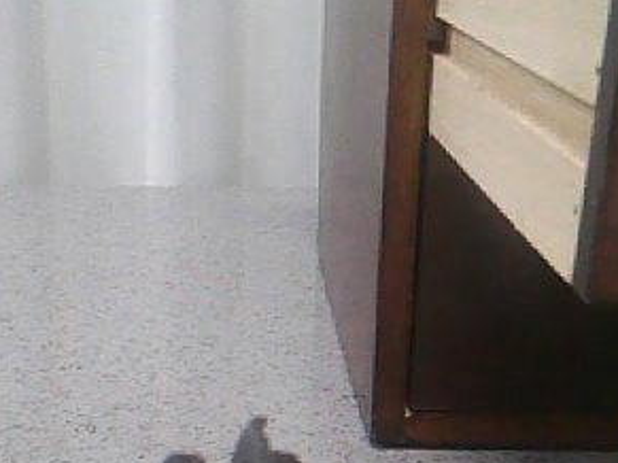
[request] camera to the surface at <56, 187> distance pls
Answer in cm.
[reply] Along the camera's viewing axis, the surface at <56, 187> is 78.5 cm out.
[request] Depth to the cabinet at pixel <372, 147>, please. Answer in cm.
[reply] The z-distance from the camera to the cabinet at pixel <372, 147> is 38.0 cm.
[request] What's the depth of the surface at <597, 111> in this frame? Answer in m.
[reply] The distance from the camera to the surface at <597, 111> is 0.194 m.
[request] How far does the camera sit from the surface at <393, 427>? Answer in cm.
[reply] The distance between the lens and the surface at <393, 427> is 37.1 cm.
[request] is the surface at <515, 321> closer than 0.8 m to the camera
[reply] Yes.
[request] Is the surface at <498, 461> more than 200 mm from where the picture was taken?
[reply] Yes.
